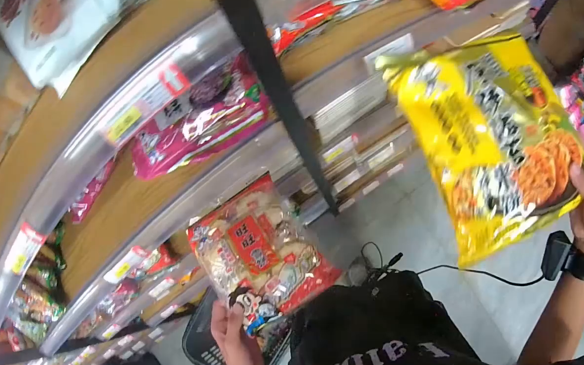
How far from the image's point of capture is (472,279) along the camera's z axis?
1.323 meters

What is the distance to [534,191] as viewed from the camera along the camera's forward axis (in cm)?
25.1

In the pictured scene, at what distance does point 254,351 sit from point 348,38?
1.669ft

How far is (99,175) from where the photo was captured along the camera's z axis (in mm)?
508

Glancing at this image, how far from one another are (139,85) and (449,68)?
319mm

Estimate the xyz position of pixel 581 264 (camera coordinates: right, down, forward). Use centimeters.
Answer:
(38.0, 10.4, 25.3)

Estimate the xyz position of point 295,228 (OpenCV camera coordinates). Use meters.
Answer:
(0.005, 0.070, 0.459)

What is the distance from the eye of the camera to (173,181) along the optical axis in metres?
0.476

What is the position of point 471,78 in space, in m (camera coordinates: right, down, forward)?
(0.193, -0.122, 0.281)

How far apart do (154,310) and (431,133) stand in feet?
3.526

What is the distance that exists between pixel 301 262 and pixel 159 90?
29.4cm

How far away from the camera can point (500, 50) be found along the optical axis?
0.278 meters

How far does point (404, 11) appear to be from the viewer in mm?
422

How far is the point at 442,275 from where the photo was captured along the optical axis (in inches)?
53.32

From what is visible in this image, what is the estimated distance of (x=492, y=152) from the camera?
0.268 meters

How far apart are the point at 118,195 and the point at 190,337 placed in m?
0.809

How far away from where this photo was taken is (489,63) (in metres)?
0.278

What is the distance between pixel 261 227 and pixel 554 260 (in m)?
0.437
